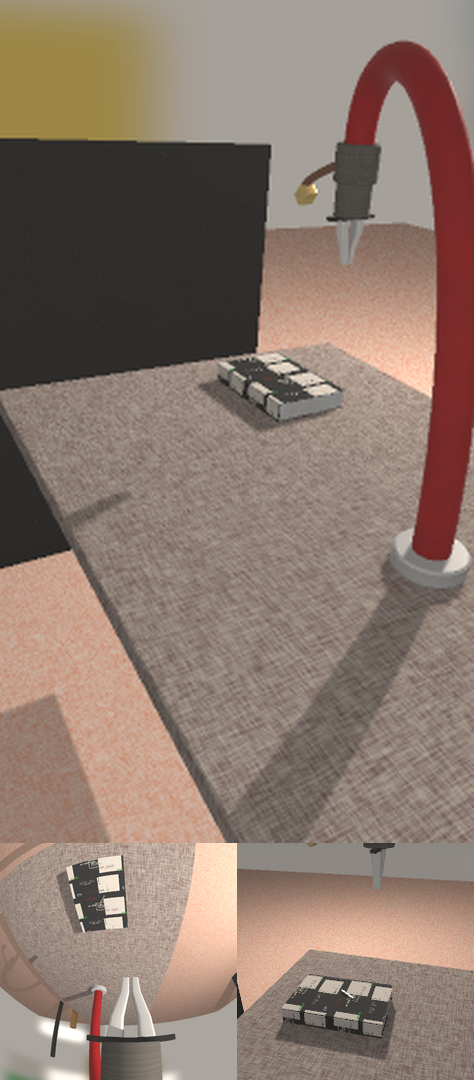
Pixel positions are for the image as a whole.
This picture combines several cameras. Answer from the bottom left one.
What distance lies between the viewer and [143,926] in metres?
0.349

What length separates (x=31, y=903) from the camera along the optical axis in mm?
279

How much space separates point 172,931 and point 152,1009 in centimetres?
265.8

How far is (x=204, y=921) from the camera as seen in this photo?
0.873 metres

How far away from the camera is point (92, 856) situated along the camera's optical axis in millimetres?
197

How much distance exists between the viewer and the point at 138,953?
0.435 metres

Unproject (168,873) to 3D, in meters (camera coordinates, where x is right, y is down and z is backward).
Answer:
(0.125, -0.241, -0.216)

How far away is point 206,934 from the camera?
0.974 metres

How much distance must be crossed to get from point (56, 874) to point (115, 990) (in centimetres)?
61.2

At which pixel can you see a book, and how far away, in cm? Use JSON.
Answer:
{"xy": [93, 890], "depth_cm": 24.2}

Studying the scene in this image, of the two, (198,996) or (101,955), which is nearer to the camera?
(101,955)

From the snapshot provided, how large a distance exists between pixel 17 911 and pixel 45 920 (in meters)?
0.150

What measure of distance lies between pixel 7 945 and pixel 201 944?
276.8 cm

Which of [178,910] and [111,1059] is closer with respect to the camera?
[111,1059]

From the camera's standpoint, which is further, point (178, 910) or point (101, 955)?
point (101, 955)

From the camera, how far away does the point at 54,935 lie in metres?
0.378

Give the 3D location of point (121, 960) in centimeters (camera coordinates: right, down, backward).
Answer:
(1.3, -0.3, -46.6)

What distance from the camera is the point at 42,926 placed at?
34.7cm
